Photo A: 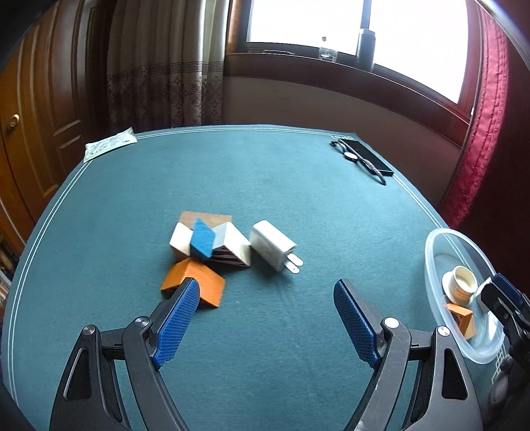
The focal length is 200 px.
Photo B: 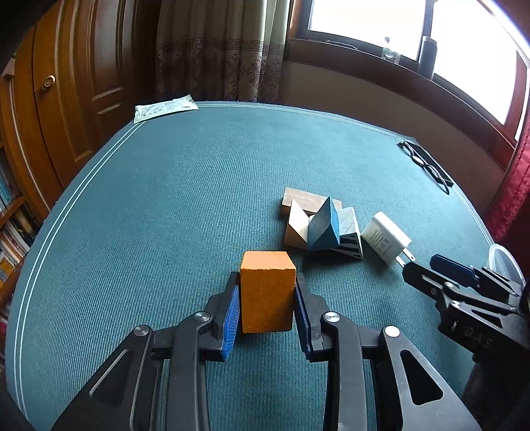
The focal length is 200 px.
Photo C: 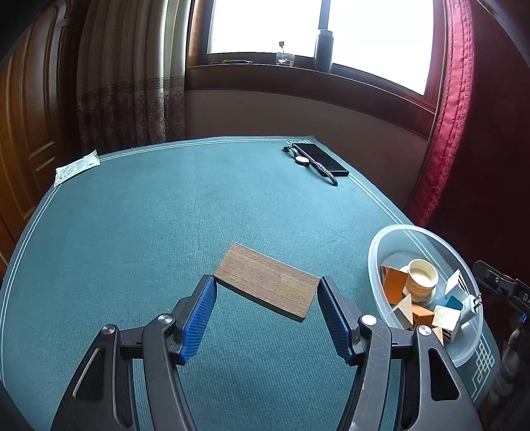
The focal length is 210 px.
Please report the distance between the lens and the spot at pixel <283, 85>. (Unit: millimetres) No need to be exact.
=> around 646 mm
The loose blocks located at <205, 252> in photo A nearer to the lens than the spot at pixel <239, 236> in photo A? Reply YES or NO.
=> YES
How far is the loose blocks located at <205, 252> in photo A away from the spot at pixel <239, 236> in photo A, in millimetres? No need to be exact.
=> around 43 mm
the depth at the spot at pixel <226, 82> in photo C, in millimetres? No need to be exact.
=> around 689 mm
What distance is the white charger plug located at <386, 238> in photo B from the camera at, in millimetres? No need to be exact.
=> around 159 mm
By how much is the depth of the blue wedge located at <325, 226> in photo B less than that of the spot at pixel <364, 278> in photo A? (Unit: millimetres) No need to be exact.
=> 66 mm
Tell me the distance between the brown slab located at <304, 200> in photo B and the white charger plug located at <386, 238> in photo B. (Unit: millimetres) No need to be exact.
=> around 84 mm
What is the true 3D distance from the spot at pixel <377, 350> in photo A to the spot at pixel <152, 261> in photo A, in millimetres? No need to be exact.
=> around 207 mm
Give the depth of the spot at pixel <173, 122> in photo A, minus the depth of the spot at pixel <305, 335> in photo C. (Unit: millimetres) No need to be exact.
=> 590 mm
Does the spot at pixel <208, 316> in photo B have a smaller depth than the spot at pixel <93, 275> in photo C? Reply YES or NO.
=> YES
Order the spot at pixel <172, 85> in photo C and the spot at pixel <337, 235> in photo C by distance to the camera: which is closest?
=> the spot at pixel <337, 235> in photo C
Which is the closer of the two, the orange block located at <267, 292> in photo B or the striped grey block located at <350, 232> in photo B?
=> the orange block
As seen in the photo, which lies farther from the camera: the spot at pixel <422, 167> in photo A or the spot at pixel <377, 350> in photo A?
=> the spot at pixel <422, 167> in photo A
